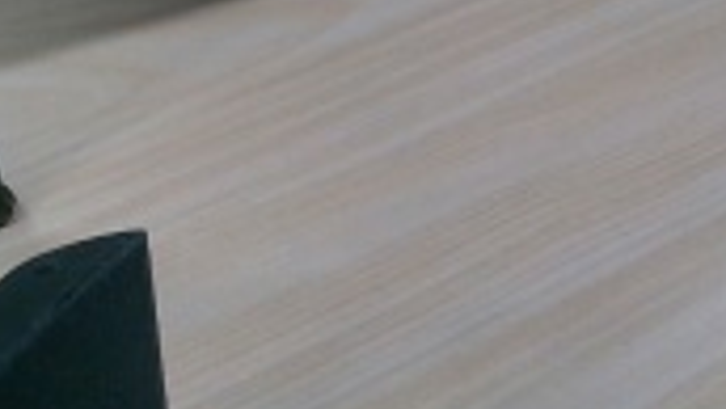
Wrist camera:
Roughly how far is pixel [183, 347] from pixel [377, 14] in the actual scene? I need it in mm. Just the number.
154
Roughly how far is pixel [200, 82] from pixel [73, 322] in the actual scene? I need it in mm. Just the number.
237
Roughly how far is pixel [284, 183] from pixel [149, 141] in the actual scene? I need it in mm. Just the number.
45
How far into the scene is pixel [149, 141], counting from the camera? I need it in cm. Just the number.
29.5
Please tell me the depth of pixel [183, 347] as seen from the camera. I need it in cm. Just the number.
24.7
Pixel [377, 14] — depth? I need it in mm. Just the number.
344
